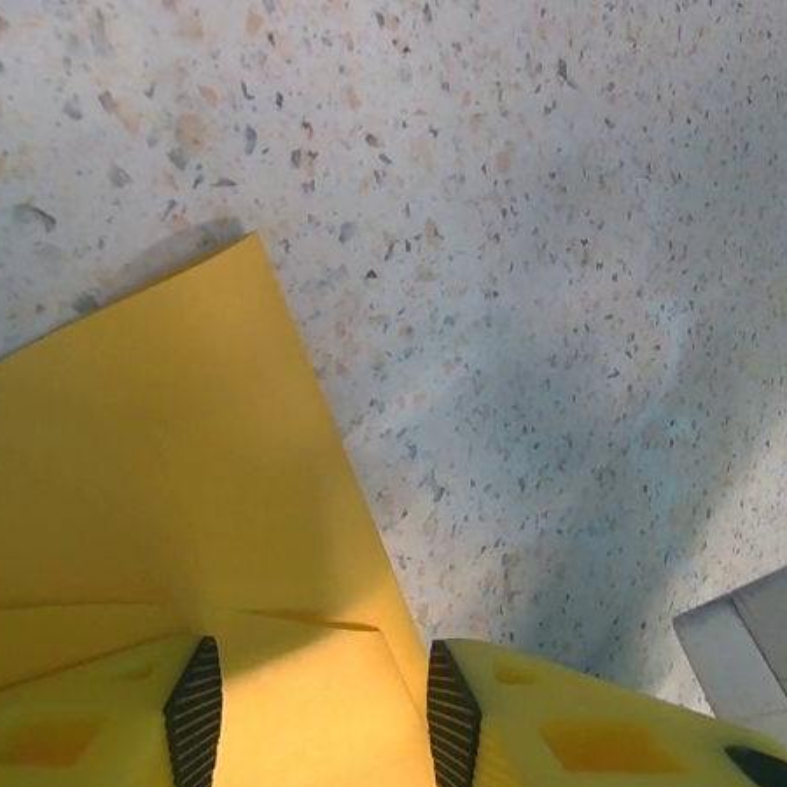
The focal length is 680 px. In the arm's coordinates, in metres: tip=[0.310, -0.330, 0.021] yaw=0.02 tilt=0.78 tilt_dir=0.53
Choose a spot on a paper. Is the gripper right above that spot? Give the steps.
Paper: pixel (104, 473)
Where the gripper would land: (277, 643)
Gap right in the image ≈ -0.024 m
Gap up in the image ≈ 0.029 m
Image right, in the arm's axes = (cos(yaw), sin(yaw)) = (cos(0.02), sin(0.02)) = (1.000, 0.020)
Image up, in the arm's axes = (-sin(yaw), cos(yaw)) = (-0.020, 1.000)
Move = gap right * image right + gap up * image up = -0.024 * (1.000, 0.020) + 0.029 * (-0.020, 1.000) = (-0.025, 0.029) m
New position = tip + move = (0.310, -0.330) + (-0.025, 0.029) = (0.285, -0.301) m
Distance to move = sqrt((-0.025)^2 + 0.029^2) = 0.038 m
Lined up (within 0.02 m)? 0.038 >= 0.02, so no
